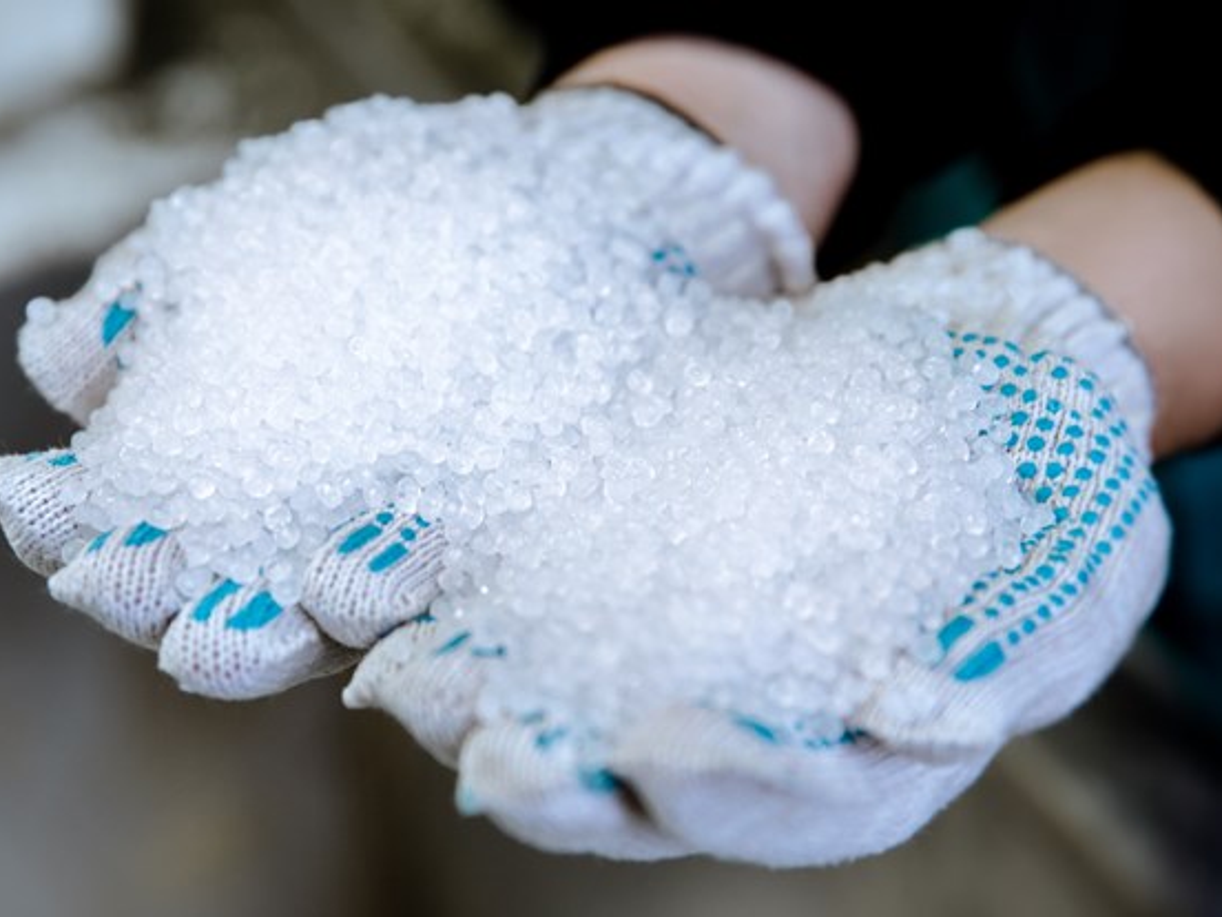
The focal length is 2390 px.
The pile of white pellets has a depth from the camera of 45.2 cm.
The scene depth at the glove cuff located at [685, 184] is 50.9 cm.
At full length, the pile of white pellets measures close to 17.5 cm.
